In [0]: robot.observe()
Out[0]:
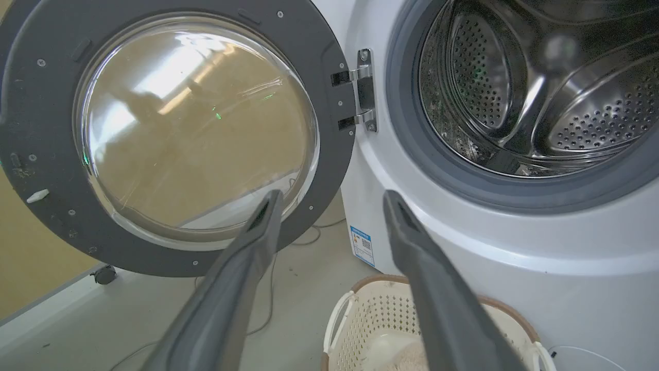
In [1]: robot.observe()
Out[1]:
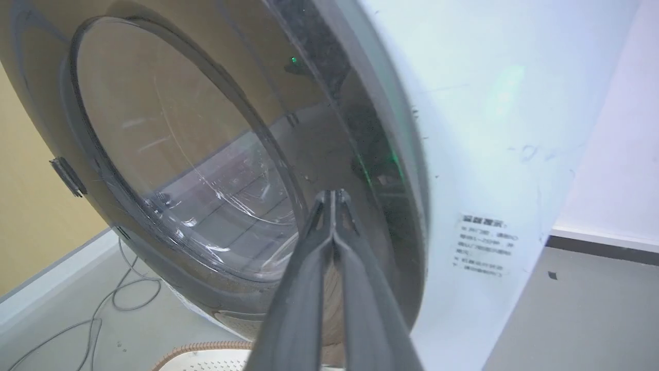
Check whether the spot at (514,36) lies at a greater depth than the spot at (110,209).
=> Nope
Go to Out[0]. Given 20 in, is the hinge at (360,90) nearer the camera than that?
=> Yep
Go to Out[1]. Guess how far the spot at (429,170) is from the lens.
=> 5.5 in
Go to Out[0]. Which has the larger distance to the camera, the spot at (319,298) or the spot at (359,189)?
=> The spot at (319,298)
